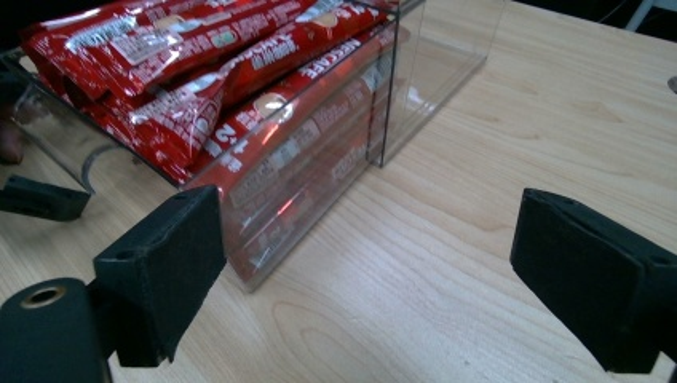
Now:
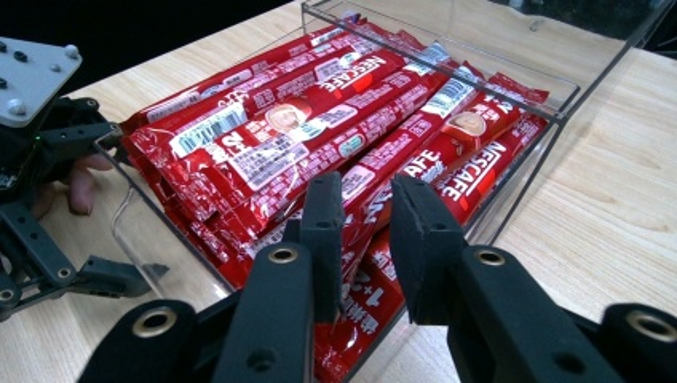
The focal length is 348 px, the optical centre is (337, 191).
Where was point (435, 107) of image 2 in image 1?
[305, 17]
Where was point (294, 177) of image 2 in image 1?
[169, 57]
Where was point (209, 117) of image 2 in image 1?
[103, 25]
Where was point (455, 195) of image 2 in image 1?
[313, 74]
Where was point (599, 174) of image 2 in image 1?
[487, 101]
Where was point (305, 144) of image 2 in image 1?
[180, 34]
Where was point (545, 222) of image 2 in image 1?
[437, 139]
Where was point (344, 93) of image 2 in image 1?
[225, 7]
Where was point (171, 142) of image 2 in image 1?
[67, 44]
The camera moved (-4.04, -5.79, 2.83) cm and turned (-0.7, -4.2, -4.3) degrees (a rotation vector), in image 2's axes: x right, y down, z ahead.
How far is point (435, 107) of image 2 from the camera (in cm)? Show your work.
In image 1: (305, 17)
Lens distortion: small
Without the rotation = (305, 17) rotated by (0.7, 4.2, 4.3) degrees = (344, 11)
Disparity in y = 11 - 107 = -96 px
Pixels from centre = 11 - 191 = -180 px
Depth = (focal length * move down - pixels from centre * move ahead) / disparity = (348 * (-5.79) - (-180) * 2.83) / (-96) = (-2014.92 - (-509.4)) / (-96) = -1505.52 / (-96) = 15.7 cm
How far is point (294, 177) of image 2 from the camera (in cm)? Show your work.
In image 1: (169, 57)
Lens distortion: small
Without the rotation = (169, 57) rotated by (0.7, 4.2, 4.3) degrees = (209, 45)
Disparity in y = 45 - 177 = -132 px
Pixels from centre = 45 - 191 = -146 px
Depth = (focal length * move down - pixels from centre * move ahead) / disparity = (348 * (-5.79) - (-146) * 2.83) / (-132) = (-2014.92 - (-413.18)) / (-132) = -1601.74 / (-132) = 12.1 cm
